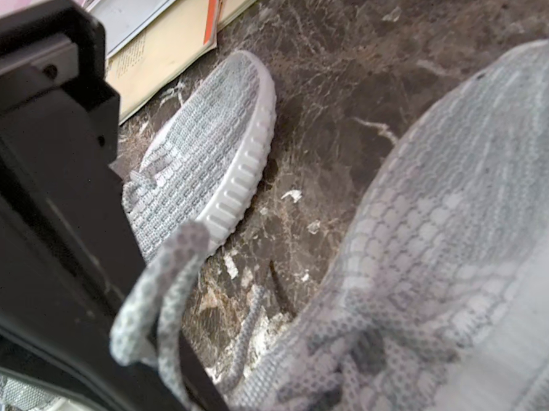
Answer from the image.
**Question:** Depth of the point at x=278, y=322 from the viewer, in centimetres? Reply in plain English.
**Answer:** About 20.1 centimetres.

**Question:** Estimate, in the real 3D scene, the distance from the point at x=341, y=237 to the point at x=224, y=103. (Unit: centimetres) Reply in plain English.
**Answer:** That's roughly 10.6 centimetres.

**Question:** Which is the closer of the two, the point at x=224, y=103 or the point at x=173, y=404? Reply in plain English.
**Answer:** The point at x=173, y=404 is closest.

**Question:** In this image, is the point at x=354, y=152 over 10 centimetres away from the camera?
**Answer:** Yes

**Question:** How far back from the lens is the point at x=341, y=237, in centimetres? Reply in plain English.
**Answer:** Depth: 20.1 centimetres.

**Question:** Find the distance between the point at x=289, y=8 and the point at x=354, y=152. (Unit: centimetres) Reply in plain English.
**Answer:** They're about 13.4 centimetres apart.

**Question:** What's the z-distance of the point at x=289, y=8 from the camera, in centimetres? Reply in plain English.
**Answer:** Its depth is about 30.2 centimetres.

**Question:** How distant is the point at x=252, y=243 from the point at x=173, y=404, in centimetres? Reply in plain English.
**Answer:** That's roughly 15.0 centimetres.

